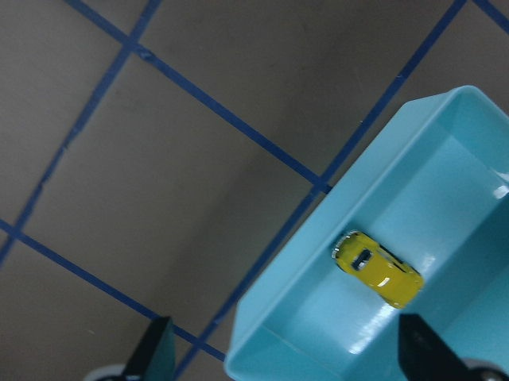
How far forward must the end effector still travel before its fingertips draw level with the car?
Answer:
22 cm.
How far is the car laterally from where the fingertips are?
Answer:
10 cm right.
